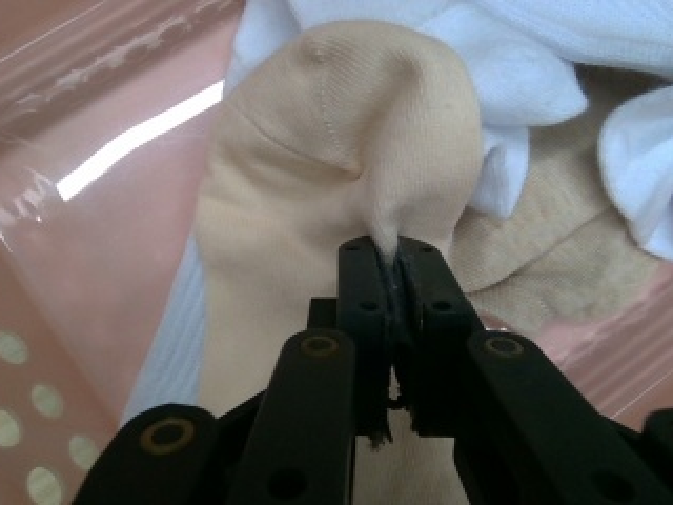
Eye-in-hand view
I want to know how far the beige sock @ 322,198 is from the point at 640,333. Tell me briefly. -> Looks like 0.118m.
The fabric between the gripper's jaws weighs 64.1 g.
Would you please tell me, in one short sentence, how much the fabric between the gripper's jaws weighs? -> It weighs 64.1 g.
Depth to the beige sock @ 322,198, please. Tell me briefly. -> Estimated at 0.095m.
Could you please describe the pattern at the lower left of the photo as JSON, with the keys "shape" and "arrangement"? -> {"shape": "round", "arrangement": "rows"}
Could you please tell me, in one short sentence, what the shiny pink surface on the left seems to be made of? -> It seems to be made of plastic.
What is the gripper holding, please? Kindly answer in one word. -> Sock
